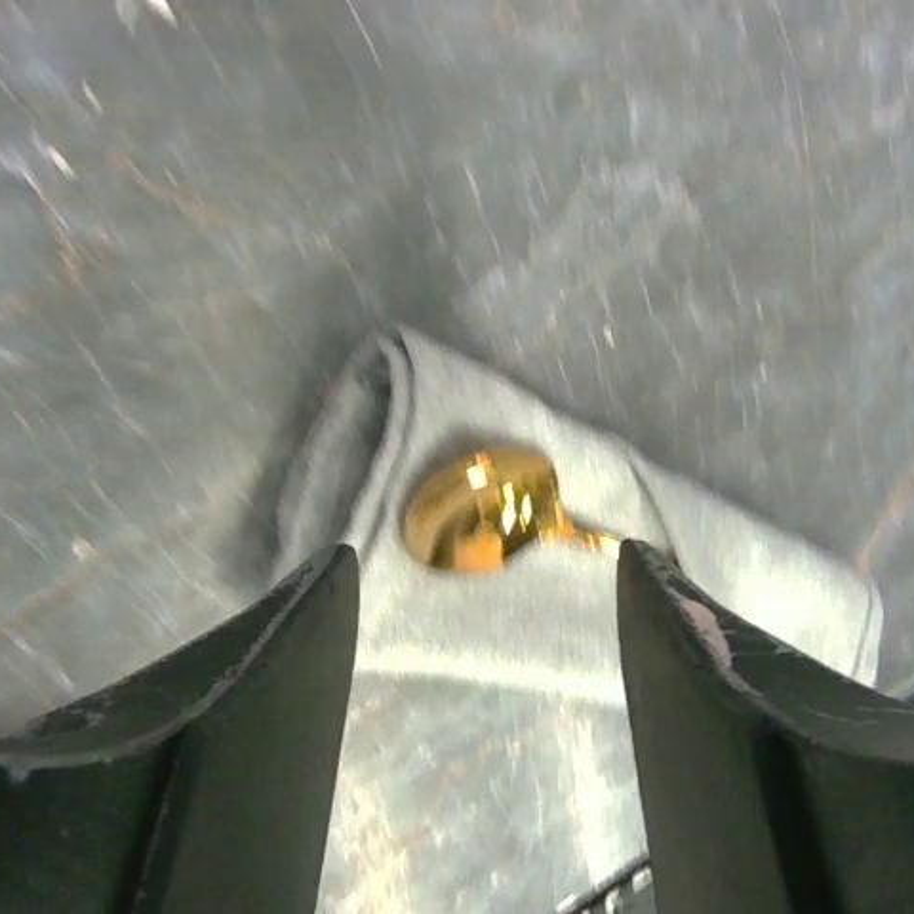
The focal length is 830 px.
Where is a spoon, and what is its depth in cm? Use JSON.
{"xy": [484, 505], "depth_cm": 21.7}
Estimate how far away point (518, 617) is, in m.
0.25
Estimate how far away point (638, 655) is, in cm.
11.8
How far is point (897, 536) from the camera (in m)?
0.40
